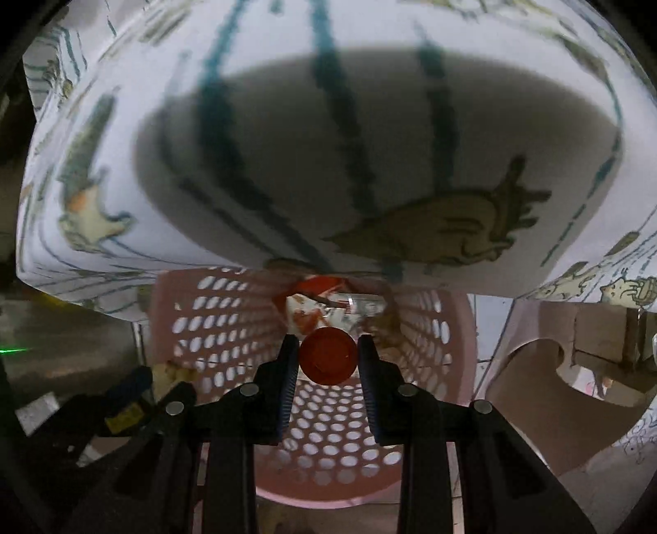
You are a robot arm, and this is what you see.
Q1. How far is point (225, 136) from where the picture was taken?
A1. 0.030 metres

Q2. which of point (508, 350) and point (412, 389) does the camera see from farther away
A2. Point (508, 350)

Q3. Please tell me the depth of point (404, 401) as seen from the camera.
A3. 0.071 metres

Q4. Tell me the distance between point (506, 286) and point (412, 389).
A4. 0.046 metres

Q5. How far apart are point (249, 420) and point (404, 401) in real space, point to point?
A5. 0.049 metres

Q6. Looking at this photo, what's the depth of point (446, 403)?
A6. 0.070 metres

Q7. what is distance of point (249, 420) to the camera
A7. 0.067 metres

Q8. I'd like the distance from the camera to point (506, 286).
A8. 0.063 metres

